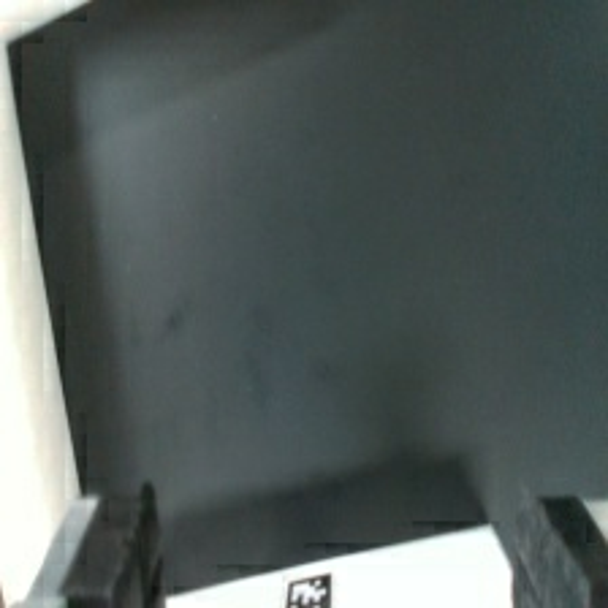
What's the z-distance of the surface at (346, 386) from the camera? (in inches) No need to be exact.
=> 8
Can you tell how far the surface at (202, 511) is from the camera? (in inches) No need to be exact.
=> 8
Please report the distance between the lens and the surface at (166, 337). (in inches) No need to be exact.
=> 8
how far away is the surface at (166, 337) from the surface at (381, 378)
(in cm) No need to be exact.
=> 10
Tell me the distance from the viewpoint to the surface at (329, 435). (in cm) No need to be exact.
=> 20
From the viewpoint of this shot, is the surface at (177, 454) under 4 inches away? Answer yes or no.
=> No
